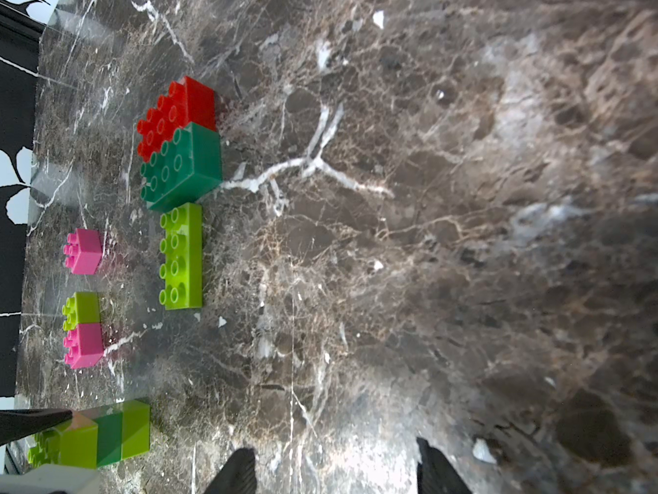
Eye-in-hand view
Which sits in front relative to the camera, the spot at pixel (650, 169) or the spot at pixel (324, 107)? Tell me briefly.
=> Looks like the spot at pixel (650, 169).
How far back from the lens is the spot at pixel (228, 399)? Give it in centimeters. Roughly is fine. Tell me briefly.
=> Approximately 19 cm.
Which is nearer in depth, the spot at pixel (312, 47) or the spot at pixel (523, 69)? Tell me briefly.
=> I'd say the spot at pixel (523, 69).
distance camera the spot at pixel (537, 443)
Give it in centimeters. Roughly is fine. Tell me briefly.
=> 9 cm, roughly.
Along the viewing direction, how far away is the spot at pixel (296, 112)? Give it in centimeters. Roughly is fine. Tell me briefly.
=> 17 cm from the camera.
